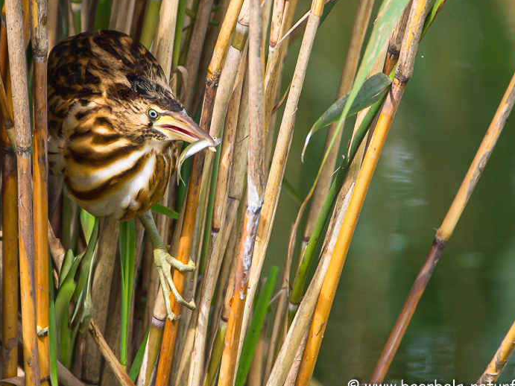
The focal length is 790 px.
<question>From the camera, how far is the point at column 59, row 74? Use a full sentence.</question>
<answer>Seen from the camera, the point at column 59, row 74 lies at a depth of 68.1 centimeters.</answer>
<question>From the camera, how far is the bird at column 118, row 133? Use a full sentence.</question>
<answer>Seen from the camera, the bird at column 118, row 133 lies at a depth of 62.4 centimeters.</answer>
<question>From the camera, how far is the point at column 30, row 158? Use a full sentence.</question>
<answer>Seen from the camera, the point at column 30, row 158 lies at a depth of 48.8 centimeters.</answer>
<question>From the camera, how far is the point at column 162, row 121? Use a full sentence.</question>
<answer>Seen from the camera, the point at column 162, row 121 lies at a depth of 57.2 centimeters.</answer>
<question>From the camera, how far is the point at column 39, row 206? Use a full sentence.</question>
<answer>Seen from the camera, the point at column 39, row 206 lies at a depth of 50.0 centimeters.</answer>
<question>How far is the bird at column 118, row 133 from the point at column 30, row 158? Use a full sentence.</question>
<answer>In the real scene, the bird at column 118, row 133 and the point at column 30, row 158 are separated by 14.3 centimeters, point to point.</answer>
